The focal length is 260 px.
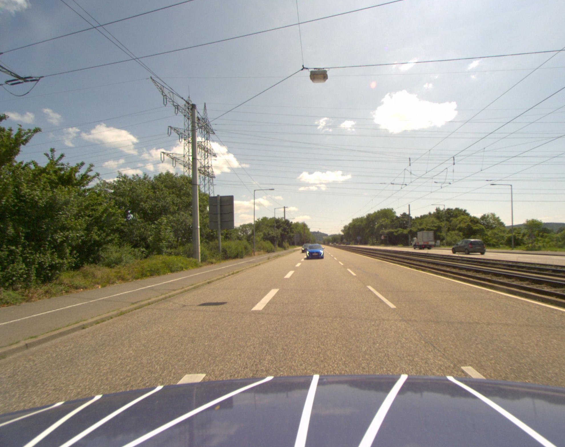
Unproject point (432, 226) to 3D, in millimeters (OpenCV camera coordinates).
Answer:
(31687, 593, 51117)

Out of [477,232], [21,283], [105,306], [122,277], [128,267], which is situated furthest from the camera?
[477,232]

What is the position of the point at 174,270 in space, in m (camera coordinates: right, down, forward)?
(-5.61, 2.59, 14.71)

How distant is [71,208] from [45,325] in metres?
4.29

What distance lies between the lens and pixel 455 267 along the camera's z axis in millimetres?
13029

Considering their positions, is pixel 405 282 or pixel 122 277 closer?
pixel 405 282

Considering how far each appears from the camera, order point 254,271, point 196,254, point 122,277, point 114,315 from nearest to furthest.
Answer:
point 114,315 < point 122,277 < point 254,271 < point 196,254

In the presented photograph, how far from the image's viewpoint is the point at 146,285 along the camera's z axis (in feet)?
37.3

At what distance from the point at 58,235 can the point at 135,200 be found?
17.4 m

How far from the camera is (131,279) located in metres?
12.0

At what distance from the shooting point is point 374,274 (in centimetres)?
1213

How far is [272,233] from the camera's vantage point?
51367 millimetres

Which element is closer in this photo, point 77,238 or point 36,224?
point 36,224

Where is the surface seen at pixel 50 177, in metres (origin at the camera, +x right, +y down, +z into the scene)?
(-11.36, -2.17, 14.93)

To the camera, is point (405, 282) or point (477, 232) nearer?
point (405, 282)

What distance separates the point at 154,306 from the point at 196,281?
4458 millimetres

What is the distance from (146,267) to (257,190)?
22.8 metres

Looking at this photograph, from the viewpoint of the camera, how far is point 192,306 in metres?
7.81

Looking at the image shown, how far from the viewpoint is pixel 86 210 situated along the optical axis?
1469 centimetres

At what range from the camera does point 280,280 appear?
1212 cm

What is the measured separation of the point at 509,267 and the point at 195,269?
18.5m

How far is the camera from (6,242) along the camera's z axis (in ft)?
26.3

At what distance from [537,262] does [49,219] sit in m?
23.9
